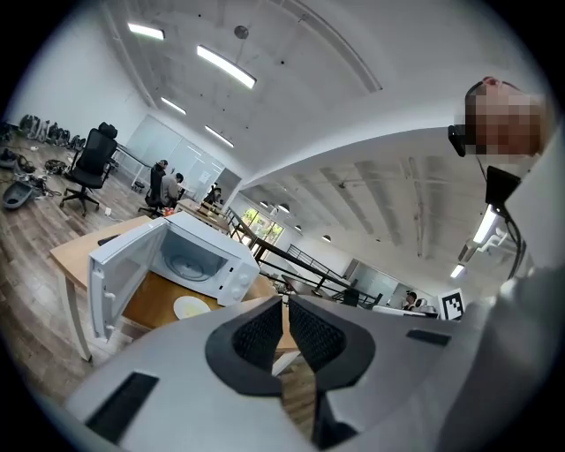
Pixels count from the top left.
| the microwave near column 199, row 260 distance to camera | 0.65 m |
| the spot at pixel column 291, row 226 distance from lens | 6.83 m |
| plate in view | Yes |
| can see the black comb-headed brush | No |
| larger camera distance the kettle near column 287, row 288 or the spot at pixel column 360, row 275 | Not found |
